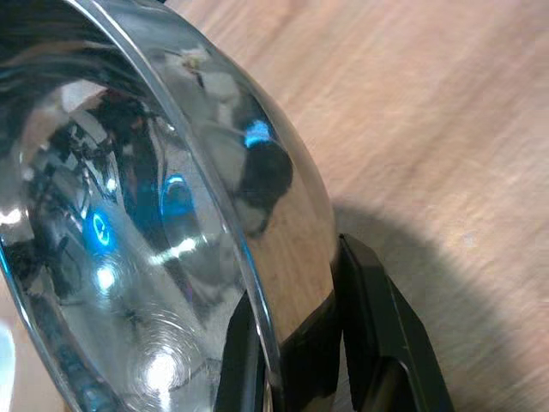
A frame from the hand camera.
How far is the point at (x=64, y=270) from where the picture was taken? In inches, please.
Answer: It's 6.8 in away.
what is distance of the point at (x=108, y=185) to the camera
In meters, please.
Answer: About 0.161 m.
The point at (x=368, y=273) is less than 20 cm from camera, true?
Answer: yes
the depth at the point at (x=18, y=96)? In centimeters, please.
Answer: It's about 13.0 cm away.
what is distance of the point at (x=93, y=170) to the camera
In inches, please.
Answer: Maybe 6.3 in.
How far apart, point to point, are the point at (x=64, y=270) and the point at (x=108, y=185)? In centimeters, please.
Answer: It's about 5.2 cm.
